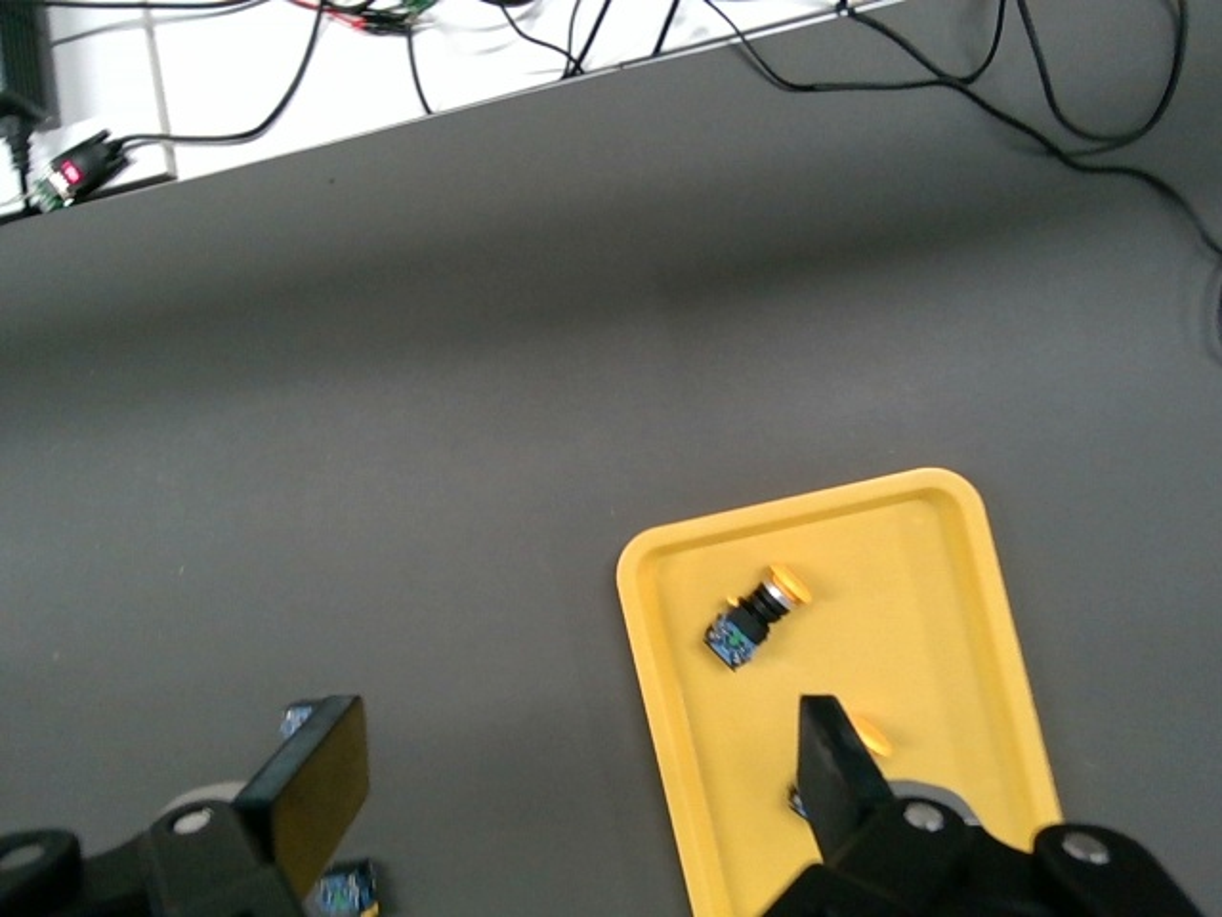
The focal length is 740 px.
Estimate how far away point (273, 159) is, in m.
0.62
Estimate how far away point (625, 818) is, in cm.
57.3
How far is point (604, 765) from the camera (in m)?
0.58
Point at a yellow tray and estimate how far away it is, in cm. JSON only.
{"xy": [905, 631], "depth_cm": 54.4}
